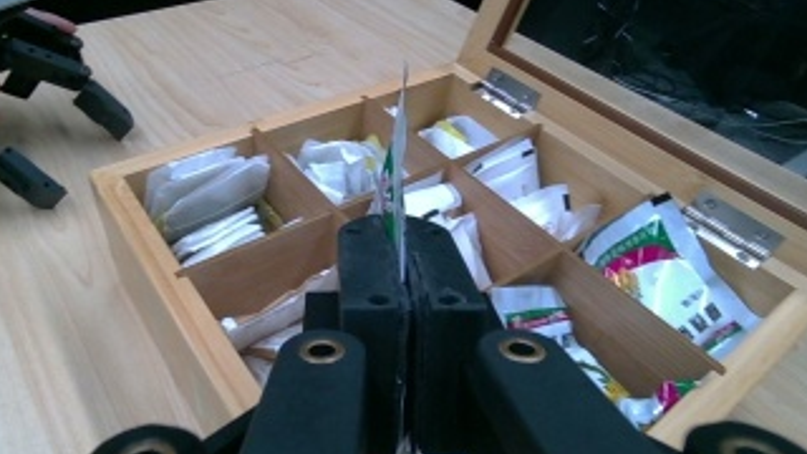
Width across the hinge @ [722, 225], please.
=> 2.0 cm.
